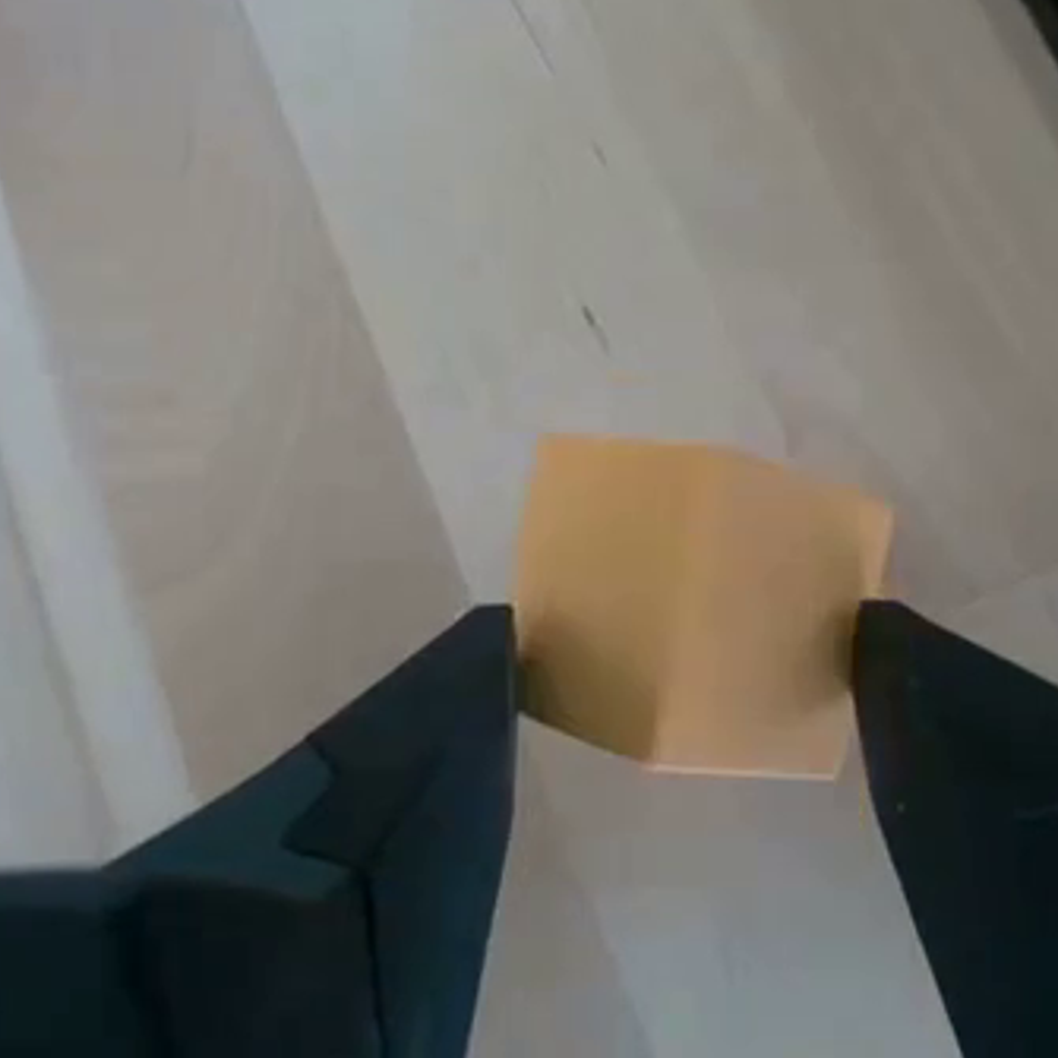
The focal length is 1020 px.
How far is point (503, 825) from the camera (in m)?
0.091
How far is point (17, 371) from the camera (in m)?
0.150
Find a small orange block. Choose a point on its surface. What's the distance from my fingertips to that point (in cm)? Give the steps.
Where the fingertips would meet: at (699, 670), depth ~ 10.9 cm
Small orange block: at (696, 611), depth ~ 9.9 cm
Forward = object depth - fingertip depth = 9.9 - 10.9 = -1.0 cm
Right of the fingertips ~ -0.1 cm
Down from the fingertips ~ -0.7 cm
Total distance = sqrt(forward**2 + right**2 + down**2) = sqrt((-1.0)**2 + (-0.1)**2 + (-0.7)**2) = 1.2 cm
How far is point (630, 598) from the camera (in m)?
0.102
